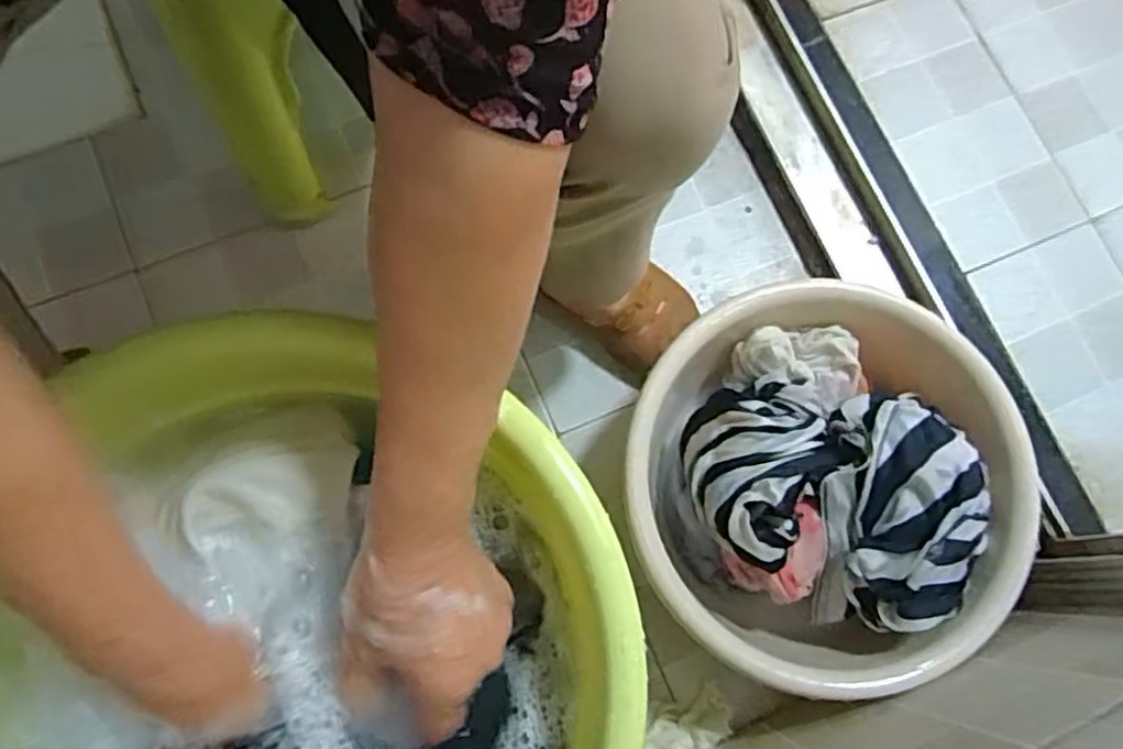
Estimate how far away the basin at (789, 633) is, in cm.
64.0
